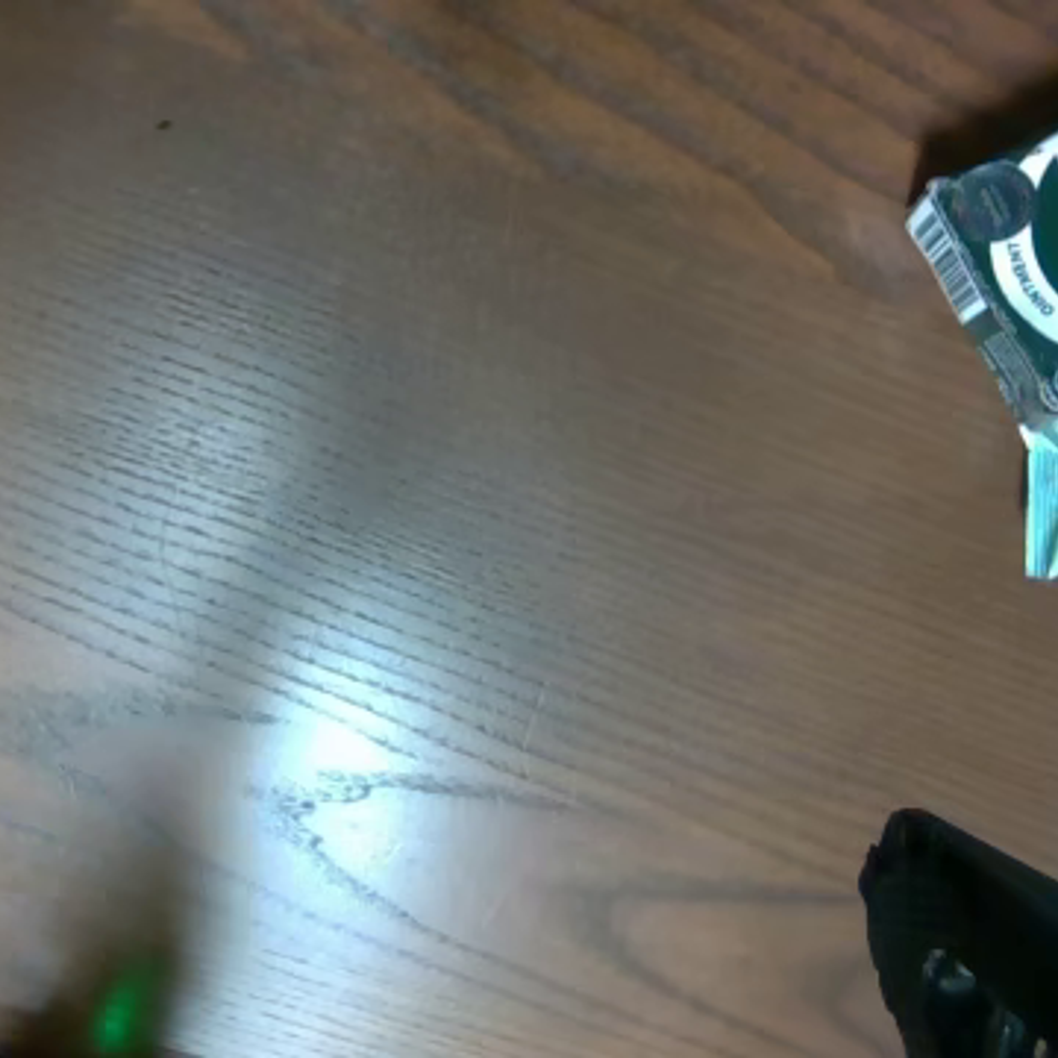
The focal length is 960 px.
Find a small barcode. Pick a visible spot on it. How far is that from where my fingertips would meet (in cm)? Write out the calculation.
Where the fingertips would meet: at (385, 869), depth: about 9.5 cm
Small barcode: at (938, 248), depth: about 23.0 cm
Ahead = object depth - fingertip depth = 23.0 - 9.5 = 13.5 cm
Right of the fingertips: about 13.3 cm
Down from the fingertips: about -10.3 cm
Total distance = sqrt(ahead^2 + right^2 + down^2) = sqrt(13.5^2 + 13.3^2 + (-10.3)^2) = 21.6 cm
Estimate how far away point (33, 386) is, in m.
0.27
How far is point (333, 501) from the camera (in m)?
0.28
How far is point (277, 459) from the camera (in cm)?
27.5
